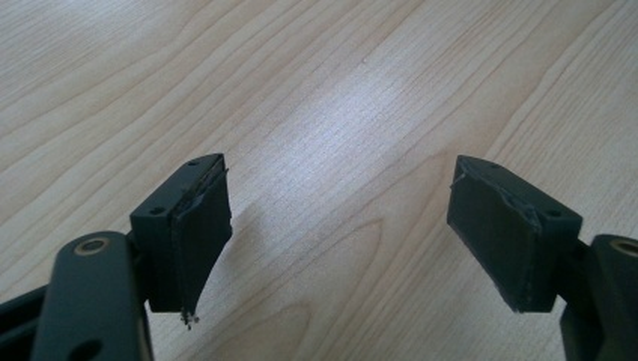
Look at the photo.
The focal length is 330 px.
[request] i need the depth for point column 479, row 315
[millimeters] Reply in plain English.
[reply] It's roughly 111 mm from the lens.
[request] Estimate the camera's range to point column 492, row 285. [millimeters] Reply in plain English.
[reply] Roughly 114 mm.
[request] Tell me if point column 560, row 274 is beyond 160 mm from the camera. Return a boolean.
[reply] False
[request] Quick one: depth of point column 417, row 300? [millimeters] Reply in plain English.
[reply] Maybe 112 mm.
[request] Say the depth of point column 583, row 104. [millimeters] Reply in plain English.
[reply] Roughly 142 mm.
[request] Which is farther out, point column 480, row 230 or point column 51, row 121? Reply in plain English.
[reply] Probably point column 51, row 121.
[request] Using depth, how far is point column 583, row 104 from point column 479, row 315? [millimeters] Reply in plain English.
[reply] I get 105 mm.
